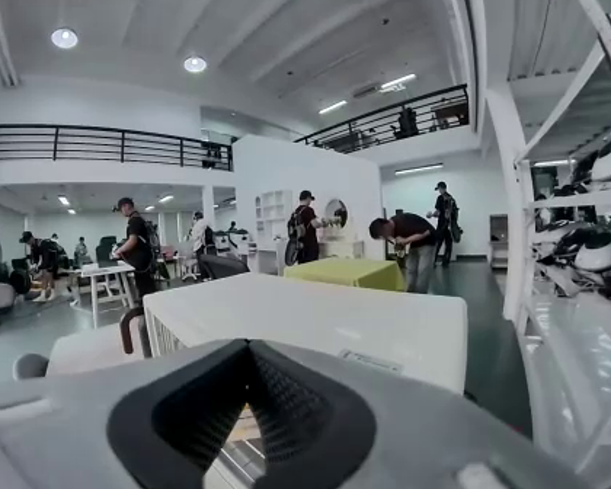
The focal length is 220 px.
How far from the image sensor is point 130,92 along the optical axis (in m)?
3.395

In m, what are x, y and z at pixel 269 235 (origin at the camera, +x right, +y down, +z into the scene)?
(-0.772, -0.206, 4.775)

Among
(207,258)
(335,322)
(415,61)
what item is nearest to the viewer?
(335,322)

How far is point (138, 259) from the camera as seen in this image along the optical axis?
217.5 cm

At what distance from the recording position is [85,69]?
2399mm

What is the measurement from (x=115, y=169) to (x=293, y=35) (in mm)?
5075

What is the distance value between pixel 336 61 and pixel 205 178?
4.539 m

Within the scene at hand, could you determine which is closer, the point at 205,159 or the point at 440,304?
the point at 440,304

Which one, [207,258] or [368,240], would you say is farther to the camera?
[368,240]

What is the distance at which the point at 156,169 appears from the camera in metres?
4.077

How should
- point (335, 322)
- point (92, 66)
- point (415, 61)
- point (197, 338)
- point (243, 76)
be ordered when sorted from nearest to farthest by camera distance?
point (197, 338), point (335, 322), point (92, 66), point (415, 61), point (243, 76)

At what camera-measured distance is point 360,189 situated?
12.122 feet

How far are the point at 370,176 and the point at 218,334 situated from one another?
3.786m

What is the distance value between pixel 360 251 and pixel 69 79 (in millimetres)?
7168

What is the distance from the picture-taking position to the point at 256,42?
3.975 metres

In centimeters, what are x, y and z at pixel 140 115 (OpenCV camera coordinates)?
(-367.0, -302.6, 365.1)

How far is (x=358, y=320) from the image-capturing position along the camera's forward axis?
231mm

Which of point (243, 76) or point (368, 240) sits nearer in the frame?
point (368, 240)

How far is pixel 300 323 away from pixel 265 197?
474.5cm

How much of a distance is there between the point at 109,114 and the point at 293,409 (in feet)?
19.595

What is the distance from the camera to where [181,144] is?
14.592 ft

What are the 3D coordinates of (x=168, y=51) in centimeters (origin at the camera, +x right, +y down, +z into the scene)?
(-296.5, -460.9, 340.5)

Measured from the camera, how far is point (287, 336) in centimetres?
19.9
